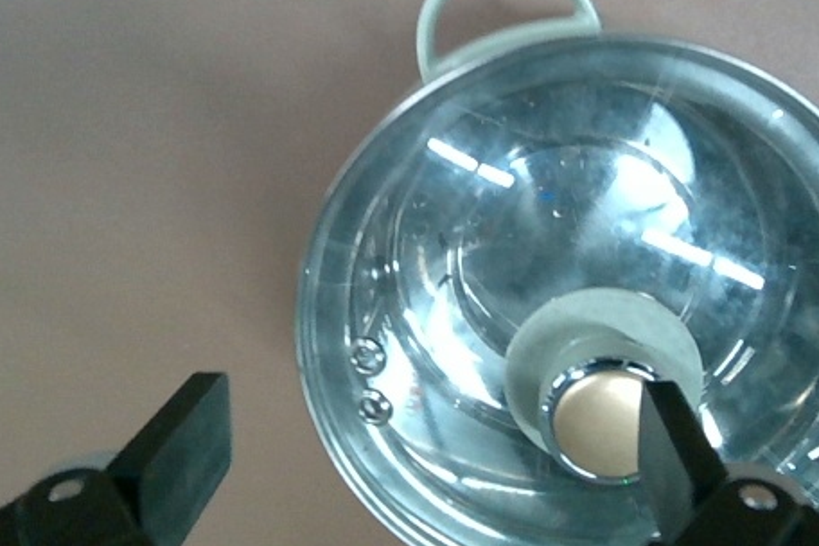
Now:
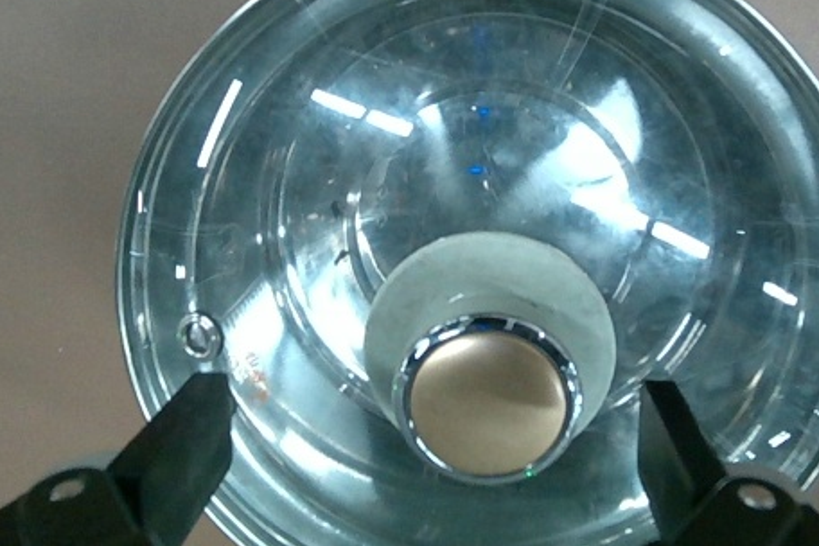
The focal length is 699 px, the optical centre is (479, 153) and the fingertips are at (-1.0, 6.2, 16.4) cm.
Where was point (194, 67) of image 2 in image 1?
[358, 155]
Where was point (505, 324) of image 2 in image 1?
[621, 363]
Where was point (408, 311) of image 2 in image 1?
[546, 354]
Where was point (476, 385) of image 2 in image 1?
[605, 411]
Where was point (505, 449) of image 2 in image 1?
[627, 458]
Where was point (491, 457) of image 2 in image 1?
[616, 463]
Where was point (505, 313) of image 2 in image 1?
[621, 355]
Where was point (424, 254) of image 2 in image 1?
[553, 307]
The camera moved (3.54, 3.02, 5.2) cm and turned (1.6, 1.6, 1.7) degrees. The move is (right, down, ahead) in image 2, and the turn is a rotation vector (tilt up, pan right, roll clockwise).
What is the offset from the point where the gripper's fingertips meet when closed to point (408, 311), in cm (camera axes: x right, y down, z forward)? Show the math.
Match in image 1: (546, 354)
Lens distortion: small
With the camera's turn undone = (546, 354) rotated by (-1.6, -1.6, -1.7) degrees = (533, 373)
Shift in x = 533 − 408 = 125 px
Pixels from centre = 533 − 479 = 54 px
Depth = (focal length × move right − pixels from centre × move ahead) ÷ shift = (699 × 3.54 − 54 × 5.2) ÷ 125 = (2474.46 − 280.8) ÷ 125 = 2193.66 ÷ 125 = 17.5 cm
Right of the camera = (x − centre x) × depth ÷ focal length = (408 − 479) × 17.5 ÷ 699 = -1.8 cm
Down from the camera = (y − centre y) × depth ÷ focal length = (311 − 153) × 17.5 ÷ 699 = 4.0 cm
Offset = (right, down, depth) − fingertips = (-1.8, 4.0, 17.5) − (-1.0, 6.2, 16.4) = (-0.8, -2.2, 1.1) cm
Between the fingers? no
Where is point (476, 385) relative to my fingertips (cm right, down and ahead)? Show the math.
Match in image 1: (605, 411)
Lens distortion: small
With the camera's turn undone = (605, 411) rotated by (-1.6, -1.6, -1.7) degrees = (594, 429)
Shift in x = 594 − 476 = 118 px
Pixels from centre = 594 − 479 = 115 px
Depth = (focal length × move right − pixels from centre × move ahead) ÷ shift = (699 × 3.54 − 115 × 5.2) ÷ 118 = (2474.46 − 598) ÷ 118 = 1876.46 ÷ 118 = 15.9 cm
Right of the camera = (x − centre x) × depth ÷ focal length = (476 − 479) × 15.9 ÷ 699 = -0.1 cm
Down from the camera = (y − centre y) × depth ÷ focal length = (385 − 153) × 15.9 ÷ 699 = 5.3 cm
Offset = (right, down, depth) − fingertips = (-0.1, 5.3, 15.9) − (-1.0, 6.2, 16.4) = (0.9, -0.9, -0.5) cm
Between the fingers? yes
